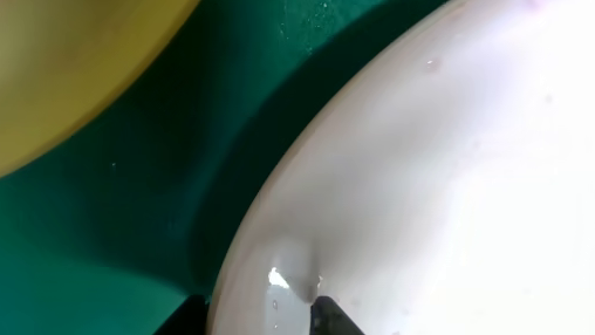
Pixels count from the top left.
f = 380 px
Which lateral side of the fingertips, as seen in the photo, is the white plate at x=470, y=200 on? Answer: right
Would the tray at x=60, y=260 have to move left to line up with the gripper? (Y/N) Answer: N
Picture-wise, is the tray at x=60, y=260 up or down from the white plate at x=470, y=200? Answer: down
